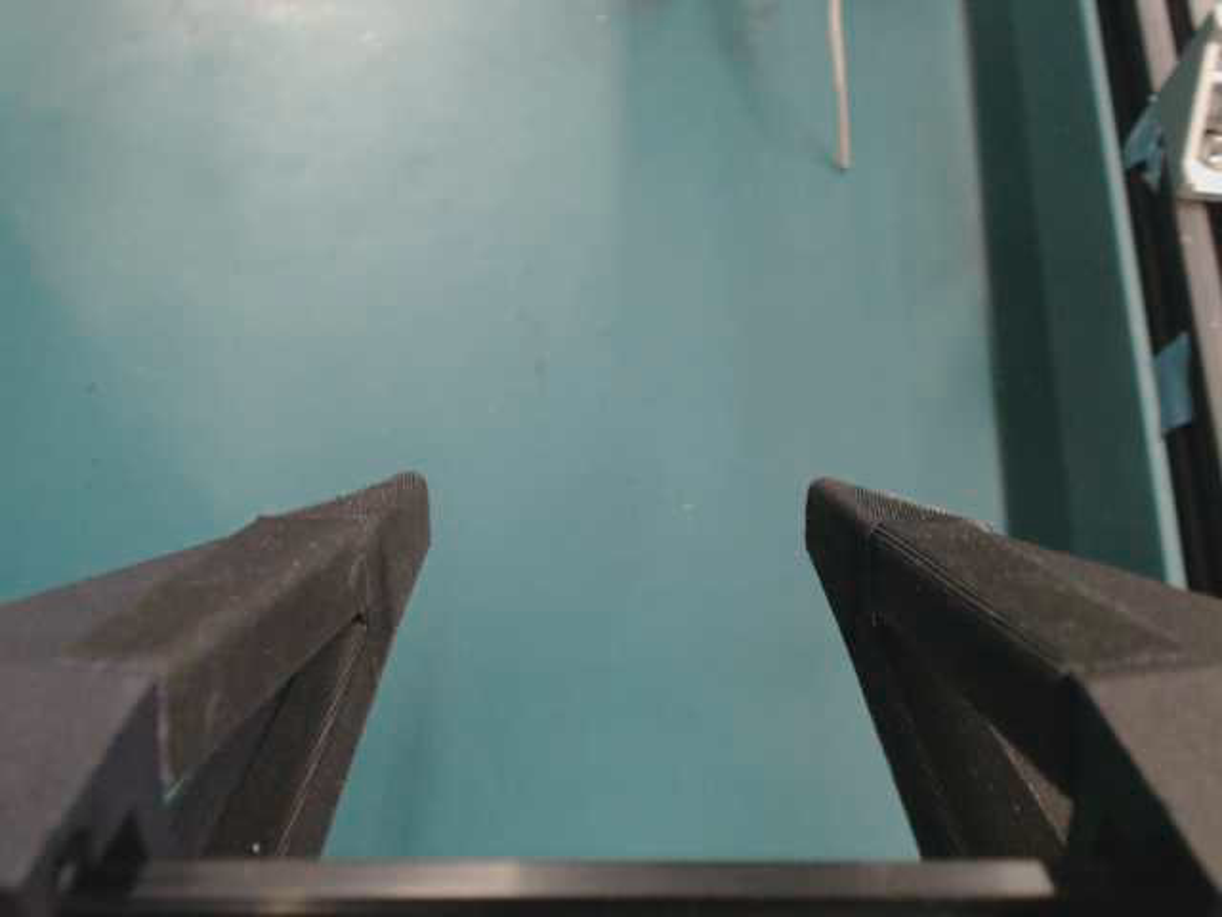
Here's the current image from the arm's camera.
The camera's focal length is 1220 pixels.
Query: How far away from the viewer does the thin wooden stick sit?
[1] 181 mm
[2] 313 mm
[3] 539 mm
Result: 2
